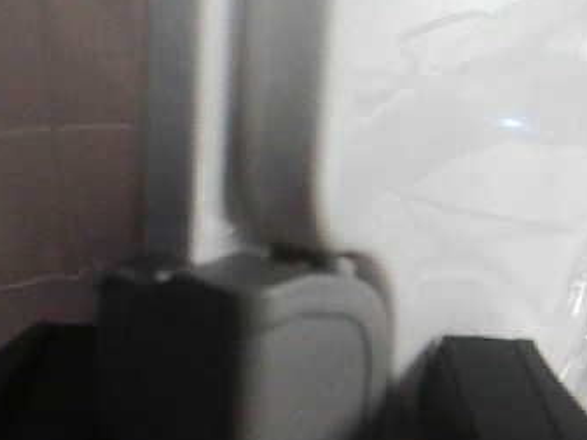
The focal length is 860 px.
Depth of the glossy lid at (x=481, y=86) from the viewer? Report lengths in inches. 4.5 in
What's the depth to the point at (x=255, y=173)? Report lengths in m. 0.093 m
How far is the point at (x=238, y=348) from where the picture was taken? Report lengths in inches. 3.3 in
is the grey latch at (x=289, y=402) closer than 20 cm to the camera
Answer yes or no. Yes
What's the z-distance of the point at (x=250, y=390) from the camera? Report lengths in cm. 8.6 cm
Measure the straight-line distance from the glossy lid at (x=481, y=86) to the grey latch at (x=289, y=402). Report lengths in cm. 5.0 cm
